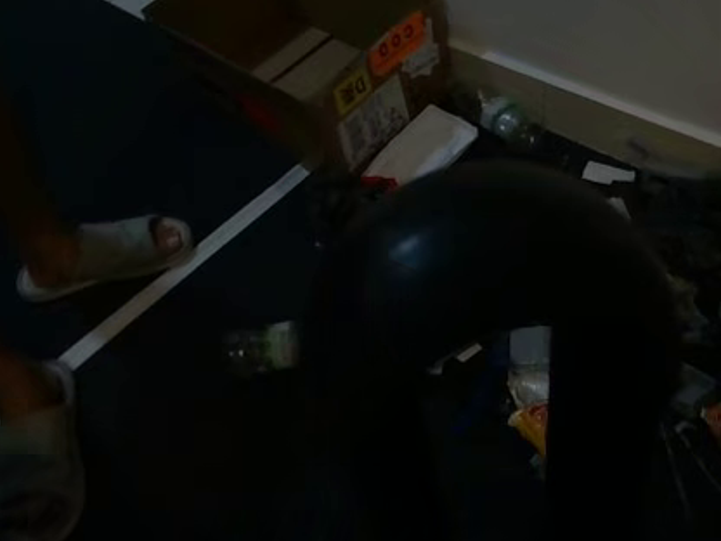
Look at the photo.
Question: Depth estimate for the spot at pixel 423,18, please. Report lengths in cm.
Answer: Depth: 95.3 cm.

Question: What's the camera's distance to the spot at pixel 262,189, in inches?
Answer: It's roughly 41.2 in from the lens.

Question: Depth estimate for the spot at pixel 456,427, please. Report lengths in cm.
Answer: It's about 75.9 cm away.

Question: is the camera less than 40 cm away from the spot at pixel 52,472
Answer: No

